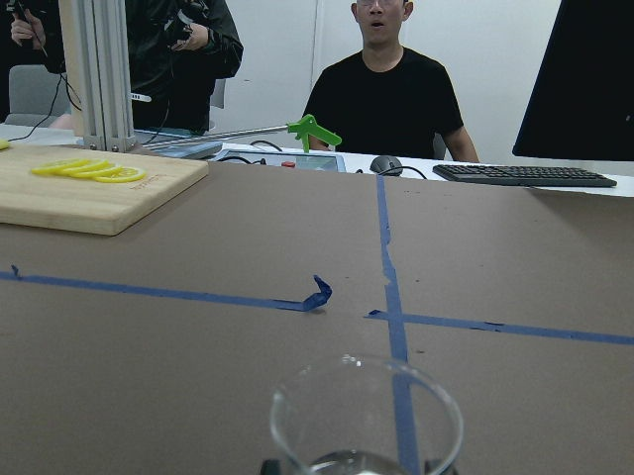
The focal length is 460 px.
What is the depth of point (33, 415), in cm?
20.6
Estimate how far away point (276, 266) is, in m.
0.365
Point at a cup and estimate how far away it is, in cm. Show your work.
Location: (362, 415)
Opposite edges: (270, 414), (460, 414)
Apparent span = 460 - 270 = 190 px
Actual span: about 9.1 cm
Distance = focal length * actual span / apparent span = 460 * 9.1 / 190 = 22.0 cm
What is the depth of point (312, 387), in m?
0.233
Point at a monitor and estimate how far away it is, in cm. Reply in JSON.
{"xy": [580, 111], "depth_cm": 69.3}
